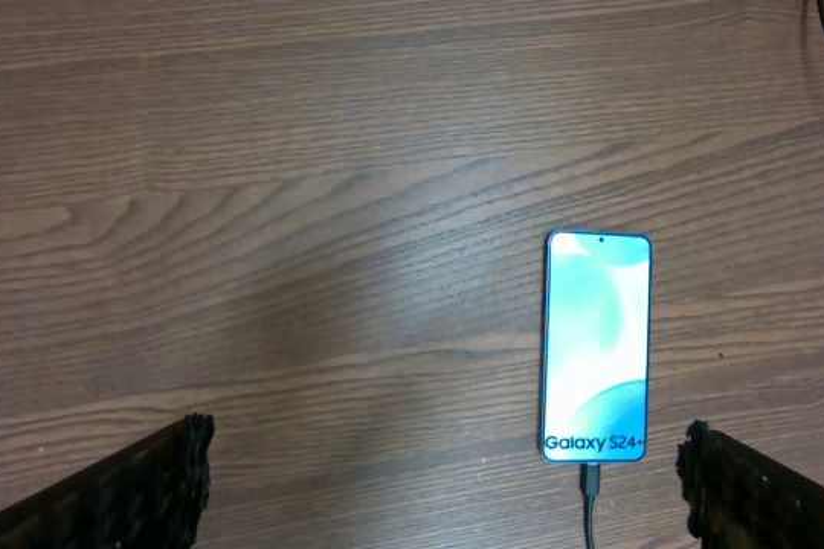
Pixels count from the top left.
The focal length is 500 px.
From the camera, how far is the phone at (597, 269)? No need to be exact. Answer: around 13 inches
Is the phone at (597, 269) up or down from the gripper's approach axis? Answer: down
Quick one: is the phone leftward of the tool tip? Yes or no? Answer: no
